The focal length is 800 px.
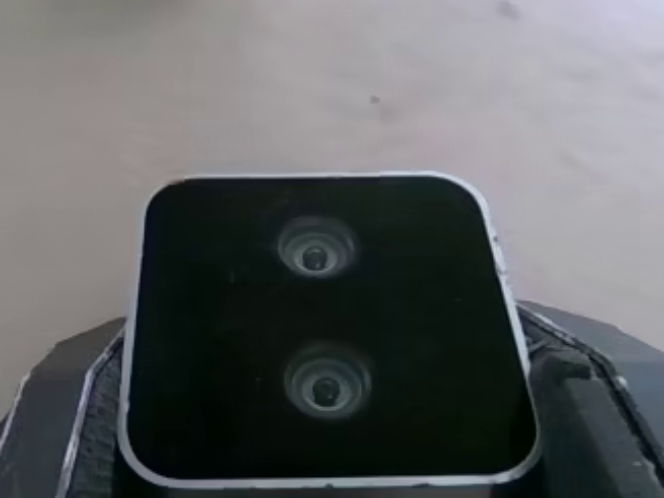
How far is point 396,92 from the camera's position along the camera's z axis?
0.15m

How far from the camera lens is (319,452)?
0.07 m

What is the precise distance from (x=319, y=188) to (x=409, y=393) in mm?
28

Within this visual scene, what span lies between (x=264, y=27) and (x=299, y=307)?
0.10 metres

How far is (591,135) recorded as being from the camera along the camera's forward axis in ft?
0.49

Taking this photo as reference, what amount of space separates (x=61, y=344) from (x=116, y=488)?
1.8cm

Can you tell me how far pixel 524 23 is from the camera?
17.3 cm

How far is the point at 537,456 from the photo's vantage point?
0.08 meters

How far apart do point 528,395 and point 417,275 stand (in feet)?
0.06

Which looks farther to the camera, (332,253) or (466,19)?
(466,19)

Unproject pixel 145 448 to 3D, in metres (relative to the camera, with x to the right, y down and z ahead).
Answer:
(-0.017, 0.019, 0.073)

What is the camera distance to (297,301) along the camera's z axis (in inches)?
3.39

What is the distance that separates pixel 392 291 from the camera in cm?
8.8

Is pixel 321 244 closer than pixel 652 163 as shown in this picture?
Yes

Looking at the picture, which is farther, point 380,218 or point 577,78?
point 577,78

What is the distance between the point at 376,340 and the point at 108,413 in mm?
28

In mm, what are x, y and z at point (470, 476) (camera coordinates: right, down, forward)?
(12, 21, 74)

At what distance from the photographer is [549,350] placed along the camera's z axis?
0.08 m

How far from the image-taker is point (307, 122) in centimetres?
14.7

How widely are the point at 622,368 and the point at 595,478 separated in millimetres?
14

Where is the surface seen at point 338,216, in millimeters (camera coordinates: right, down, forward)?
(1, -4, 94)
